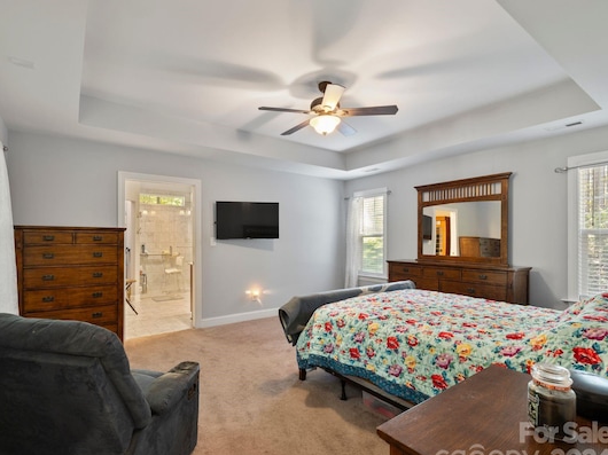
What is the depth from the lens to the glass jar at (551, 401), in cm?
79.1
